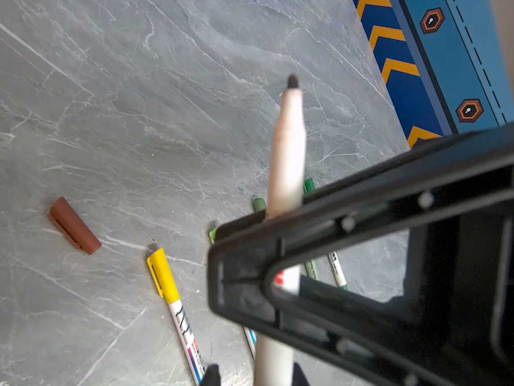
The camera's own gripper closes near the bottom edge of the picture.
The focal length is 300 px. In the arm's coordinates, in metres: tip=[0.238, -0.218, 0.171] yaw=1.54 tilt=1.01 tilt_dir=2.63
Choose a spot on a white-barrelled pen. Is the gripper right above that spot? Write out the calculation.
White-barrelled pen: pixel (274, 354)
Where the gripper would land: (119, 359)
Gap right in the picture: about -0.008 m, after correcting for the viewing angle (in raw pixels, the point is right of the landing spot)
Gap up in the picture: about 0.008 m
Picture right, in the arm's axes = (cos(yaw), sin(yaw)) = (cos(1.54), sin(1.54)) = (0.031, 1.000)
Picture up, in the arm's axes = (-sin(yaw), cos(yaw)) = (-1.000, 0.031)
Move = gap right * picture right + gap up * picture up = -0.008 * (0.031, 1.000) + 0.008 * (-1.000, 0.031) = (-0.008, -0.008) m
Target = tip + move = (0.238, -0.218) + (-0.008, -0.008) = (0.230, -0.226) m
Distance to move = sqrt((-0.008)^2 + (-0.008)^2) = 0.011 m
Lined up (within 0.02 m)? 0.011 < 0.02, so yes
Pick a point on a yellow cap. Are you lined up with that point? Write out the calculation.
Yellow cap: pixel (157, 261)
Where the gripper would land: (119, 359)
Gap right in the picture: about 0.015 m
Gap up in the picture: about 0.065 m
Picture right, in the arm's axes = (cos(yaw), sin(yaw)) = (cos(1.54), sin(1.54)) = (0.031, 1.000)
Picture up, in the arm's axes = (-sin(yaw), cos(yaw)) = (-1.000, 0.031)
Move = gap right * picture right + gap up * picture up = 0.015 * (0.031, 1.000) + 0.065 * (-1.000, 0.031) = (-0.065, 0.017) m
Target = tip + move = (0.238, -0.218) + (-0.065, 0.017) = (0.173, -0.201) m
Distance to move = sqrt((-0.065)^2 + 0.017^2) = 0.067 m
Lined up (within 0.02 m)? 0.067 >= 0.02, so no
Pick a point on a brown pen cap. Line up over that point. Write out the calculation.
Brown pen cap: pixel (66, 221)
Where the gripper would land: (119, 359)
Gap right in the picture: about -0.052 m
Gap up in the picture: about 0.083 m
Picture right, in the arm's axes = (cos(yaw), sin(yaw)) = (cos(1.54), sin(1.54)) = (0.031, 1.000)
Picture up, in the arm's axes = (-sin(yaw), cos(yaw)) = (-1.000, 0.031)
Move = gap right * picture right + gap up * picture up = -0.052 * (0.031, 1.000) + 0.083 * (-1.000, 0.031) = (-0.085, -0.049) m
Target = tip + move = (0.238, -0.218) + (-0.085, -0.049) = (0.153, -0.267) m
Distance to move = sqrt((-0.085)^2 + (-0.049)^2) = 0.098 m
Lined up to begin with (within 0.02 m)? 0.098 >= 0.02, so no
